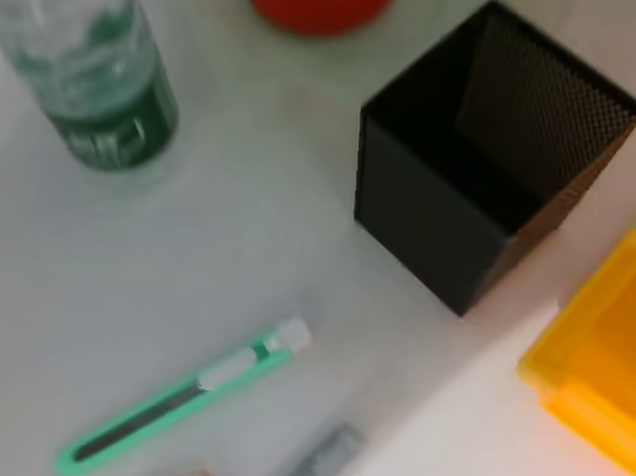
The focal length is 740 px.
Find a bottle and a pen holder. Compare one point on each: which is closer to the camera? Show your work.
Bottle: pixel (73, 31), depth ≈ 27.7 cm
Pen holder: pixel (484, 142), depth ≈ 35.5 cm
Comparison: 27.7 < 35.5
Answer: bottle
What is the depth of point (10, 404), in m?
0.344
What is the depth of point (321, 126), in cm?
39.1
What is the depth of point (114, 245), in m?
0.373
